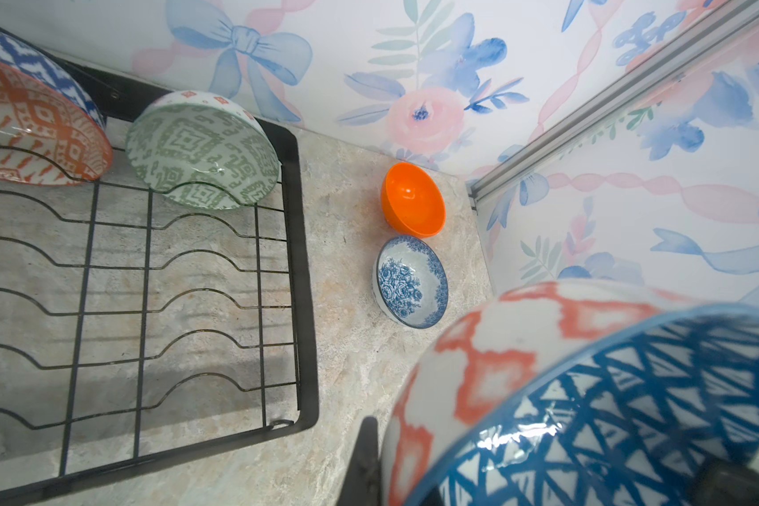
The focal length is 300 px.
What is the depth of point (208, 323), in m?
0.27
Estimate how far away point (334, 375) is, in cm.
34.3
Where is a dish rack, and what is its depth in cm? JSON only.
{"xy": [144, 348], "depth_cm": 23.8}
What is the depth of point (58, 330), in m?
0.21
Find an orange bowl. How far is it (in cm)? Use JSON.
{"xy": [413, 202], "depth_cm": 46.6}
